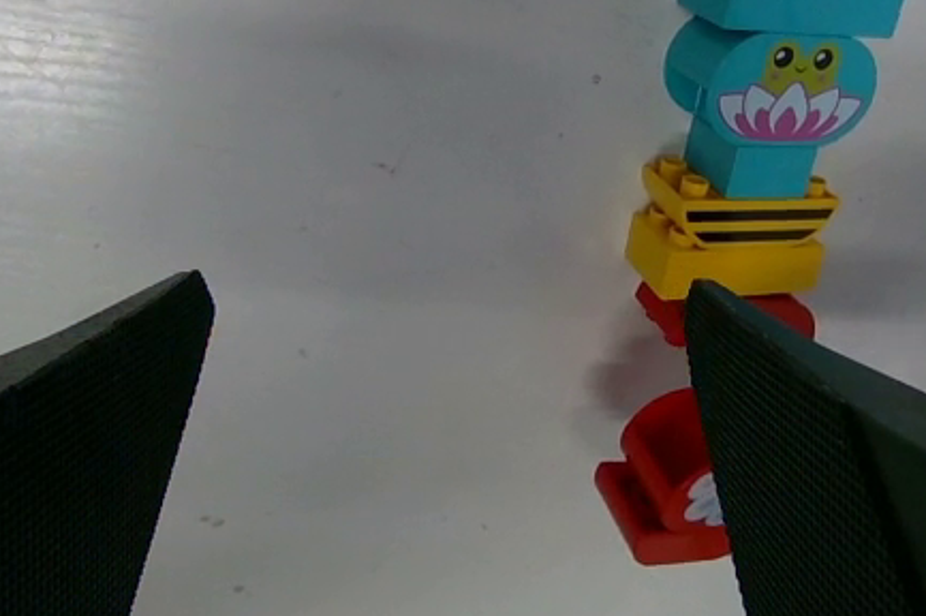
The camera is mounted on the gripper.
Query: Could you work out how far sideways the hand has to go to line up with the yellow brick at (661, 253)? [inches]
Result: 2.7 in to the right
